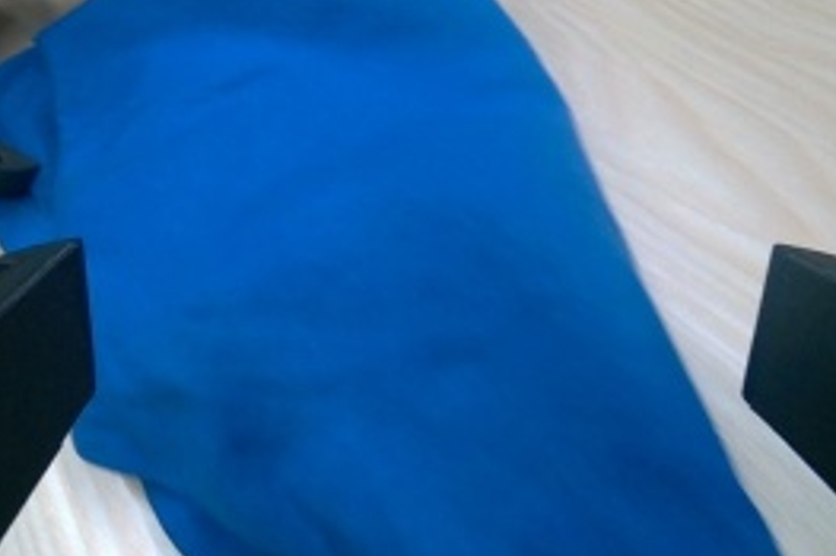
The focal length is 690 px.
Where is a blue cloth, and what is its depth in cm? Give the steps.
Pixel: (398, 411)
Edge pixels: (81, 453), (603, 205)
Size in the image = sqrt((603 - 81)**2 + (453 - 205)**2) = 578 px
True size ~ 14.2 cm
Distance from the camera = focal length * true size / size in the image = 690 * 14.2 / 578 = 17.0 cm
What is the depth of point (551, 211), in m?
0.174
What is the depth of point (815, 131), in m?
0.187
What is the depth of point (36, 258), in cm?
8.5
